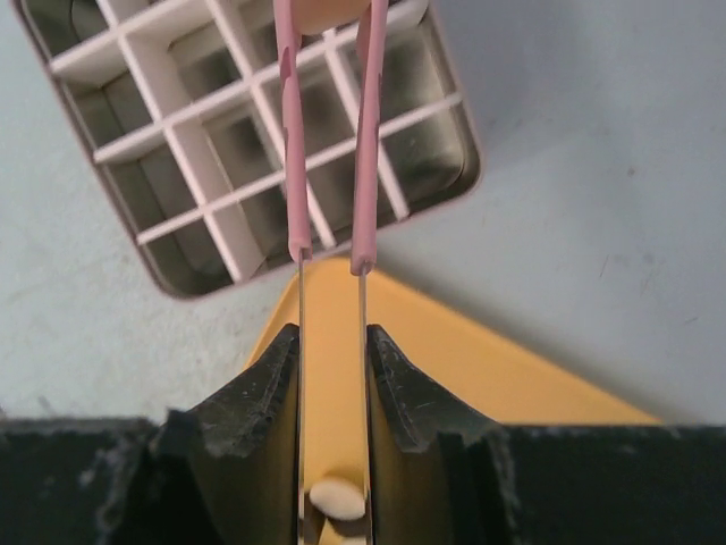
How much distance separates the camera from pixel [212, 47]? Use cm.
27.2 centimetres.
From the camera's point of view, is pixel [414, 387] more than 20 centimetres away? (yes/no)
No.
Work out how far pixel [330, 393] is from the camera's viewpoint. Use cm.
33.2 centimetres.
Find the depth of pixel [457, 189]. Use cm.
26.3 centimetres.
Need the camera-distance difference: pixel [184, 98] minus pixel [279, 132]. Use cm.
3.6 centimetres.
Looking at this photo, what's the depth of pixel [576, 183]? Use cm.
29.2 centimetres.
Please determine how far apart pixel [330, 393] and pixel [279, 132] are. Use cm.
17.9 centimetres.
